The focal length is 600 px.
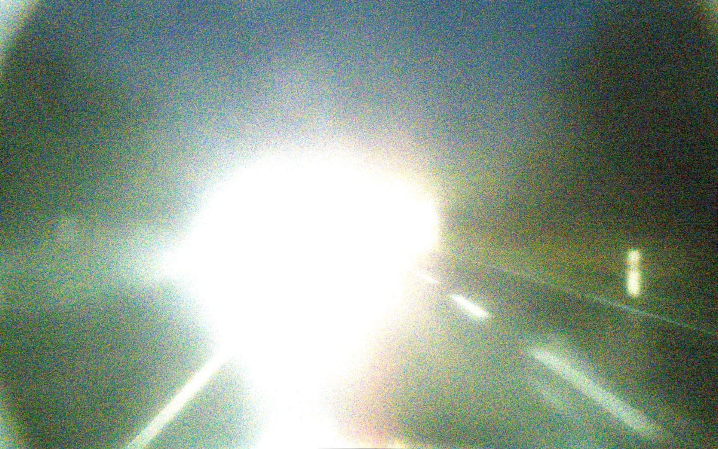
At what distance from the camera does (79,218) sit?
1278 inches

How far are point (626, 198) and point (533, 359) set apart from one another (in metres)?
22.3

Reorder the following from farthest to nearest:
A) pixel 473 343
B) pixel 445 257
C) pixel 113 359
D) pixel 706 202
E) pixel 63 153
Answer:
1. pixel 445 257
2. pixel 63 153
3. pixel 706 202
4. pixel 473 343
5. pixel 113 359

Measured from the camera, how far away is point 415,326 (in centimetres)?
890

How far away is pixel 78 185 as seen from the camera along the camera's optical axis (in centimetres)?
3312

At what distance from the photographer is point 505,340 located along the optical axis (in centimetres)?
804

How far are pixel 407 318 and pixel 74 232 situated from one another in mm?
22867

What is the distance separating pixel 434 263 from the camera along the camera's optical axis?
5705 cm

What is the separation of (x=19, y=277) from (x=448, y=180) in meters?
45.7

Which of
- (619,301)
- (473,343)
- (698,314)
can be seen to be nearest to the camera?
(473,343)

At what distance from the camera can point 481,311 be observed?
11.4m

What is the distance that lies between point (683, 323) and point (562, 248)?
758 inches

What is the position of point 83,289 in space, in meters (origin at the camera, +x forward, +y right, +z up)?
(14.20, -6.62, -1.54)

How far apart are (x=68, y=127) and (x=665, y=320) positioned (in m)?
28.7

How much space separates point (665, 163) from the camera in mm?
21053

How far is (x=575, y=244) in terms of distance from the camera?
27.1 meters

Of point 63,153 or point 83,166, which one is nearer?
point 63,153

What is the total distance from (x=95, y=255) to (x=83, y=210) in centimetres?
520

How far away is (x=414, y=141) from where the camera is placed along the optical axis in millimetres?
57004

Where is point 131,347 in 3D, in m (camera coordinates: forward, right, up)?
(7.45, -2.89, -1.48)

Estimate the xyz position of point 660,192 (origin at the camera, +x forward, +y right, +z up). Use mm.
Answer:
(21805, 10670, 973)

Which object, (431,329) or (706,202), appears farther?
(706,202)

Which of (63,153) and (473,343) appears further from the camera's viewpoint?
(63,153)
